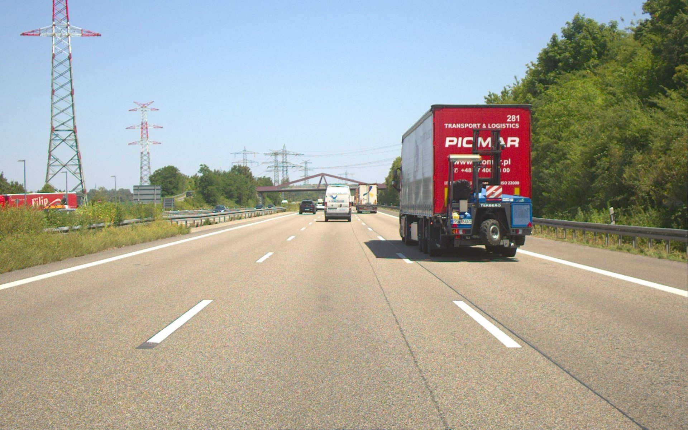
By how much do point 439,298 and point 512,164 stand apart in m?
12.0

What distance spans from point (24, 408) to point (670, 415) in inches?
183

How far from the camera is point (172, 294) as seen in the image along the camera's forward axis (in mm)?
19767

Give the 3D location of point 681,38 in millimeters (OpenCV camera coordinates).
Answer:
(15711, -7929, 56770)

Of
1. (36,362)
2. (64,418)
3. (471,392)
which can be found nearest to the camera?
(64,418)

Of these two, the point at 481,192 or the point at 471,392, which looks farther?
the point at 481,192

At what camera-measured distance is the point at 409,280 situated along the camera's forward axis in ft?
76.8

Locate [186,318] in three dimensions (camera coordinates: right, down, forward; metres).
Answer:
(-1.99, 1.36, 15.70)

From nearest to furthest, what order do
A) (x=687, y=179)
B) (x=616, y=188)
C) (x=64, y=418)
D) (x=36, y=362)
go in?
(x=64, y=418) < (x=36, y=362) < (x=687, y=179) < (x=616, y=188)

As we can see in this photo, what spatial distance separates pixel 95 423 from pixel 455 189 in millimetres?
22643

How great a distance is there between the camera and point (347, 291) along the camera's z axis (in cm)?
2053

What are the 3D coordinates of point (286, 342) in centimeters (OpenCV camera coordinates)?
(-61, 142, 1335)

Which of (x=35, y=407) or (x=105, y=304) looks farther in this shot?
(x=105, y=304)

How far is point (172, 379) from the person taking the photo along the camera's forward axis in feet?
34.1

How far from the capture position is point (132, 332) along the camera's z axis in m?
14.1

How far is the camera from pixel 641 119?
52.4 meters

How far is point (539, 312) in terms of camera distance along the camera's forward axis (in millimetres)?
16892

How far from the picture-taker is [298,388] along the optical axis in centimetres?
999

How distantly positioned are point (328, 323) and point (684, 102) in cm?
3868

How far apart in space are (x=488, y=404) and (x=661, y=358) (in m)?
3.41

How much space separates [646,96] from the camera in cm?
6193

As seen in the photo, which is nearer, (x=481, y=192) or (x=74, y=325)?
(x=74, y=325)

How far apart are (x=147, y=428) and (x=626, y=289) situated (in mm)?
14143
